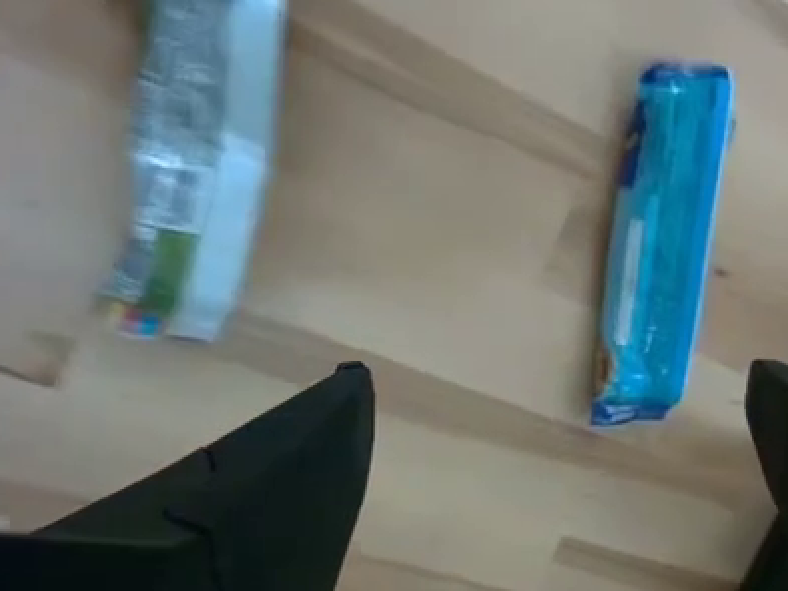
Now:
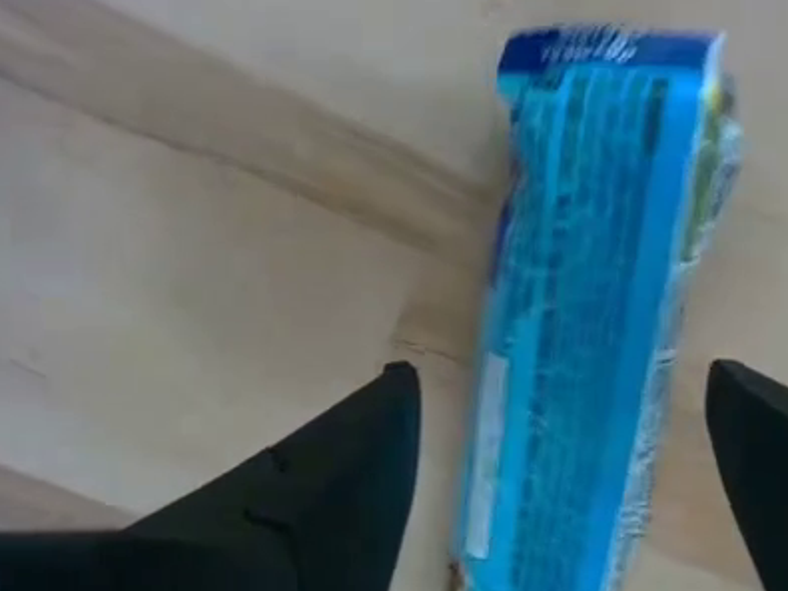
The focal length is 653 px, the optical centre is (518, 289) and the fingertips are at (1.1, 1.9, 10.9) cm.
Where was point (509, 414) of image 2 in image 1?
[643, 249]
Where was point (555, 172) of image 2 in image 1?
[672, 125]
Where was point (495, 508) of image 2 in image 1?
[633, 310]
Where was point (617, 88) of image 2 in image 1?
[695, 88]
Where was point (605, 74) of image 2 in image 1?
[689, 82]
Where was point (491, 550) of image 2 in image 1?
[629, 339]
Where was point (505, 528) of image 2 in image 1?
[638, 322]
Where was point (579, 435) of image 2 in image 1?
[677, 258]
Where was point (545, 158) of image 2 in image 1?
[665, 118]
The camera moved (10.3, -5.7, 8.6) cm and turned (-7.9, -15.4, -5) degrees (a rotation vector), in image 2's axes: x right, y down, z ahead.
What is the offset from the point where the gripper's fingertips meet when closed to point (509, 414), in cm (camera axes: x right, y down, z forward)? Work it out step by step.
In image 1: (643, 249)
Lens distortion: small
Without the rotation = (643, 249) rotated by (7.9, 15.4, 5) degrees = (852, 169)
Shift in x = 852 - 509 = 343 px
Pixels from centre = 852 - 518 = 334 px
Depth = (focal length * move right - pixels from centre * move ahead) / shift = (653 * 10.3 - 334 * 8.6) / 343 = (6725.9 - 2872.4) / 343 = 3853.5 / 343 = 11.2 cm
Right of the camera = (x - centre x) * depth / focal length = (509 - 518) * 11.2 / 653 = -0.2 cm
Down from the camera = (y - centre y) * depth / focal length = (414 - 289) * 11.2 / 653 = 2.1 cm
From the fingertips = (right, down, depth) - fingertips = (-0.2, 2.1, 11.2) - (1.1, 1.9, 10.9) = (-1.3, 0.2, 0.3) cm
If I closed now, would that point be between the fingertips? yes
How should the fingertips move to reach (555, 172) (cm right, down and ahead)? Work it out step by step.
In image 1: (672, 125)
Lens distortion: small
Without the rotation = (672, 125) rotated by (7.9, 15.4, 5) degrees = (910, 24)
Shift in x = 910 - 555 = 355 px
Pixels from centre = 910 - 518 = 392 px
Depth = (focal length * move right - pixels from centre * move ahead) / shift = (653 * 10.3 - 392 * 8.6) / 355 = (6725.9 - 3371.2) / 355 = 3354.7 / 355 = 9.4 cm
Right of the camera = (x - centre x) * depth / focal length = (555 - 518) * 9.4 / 653 = 0.5 cm
Down from the camera = (y - centre y) * depth / focal length = (172 - 289) * 9.4 / 653 = -1.7 cm
From the fingertips = (right, down, depth) - fingertips = (0.5, -1.7, 9.4) - (1.1, 1.9, 10.9) = (-0.6, -3.6, -1.5) cm
If I closed now, would that point be between the fingertips? no
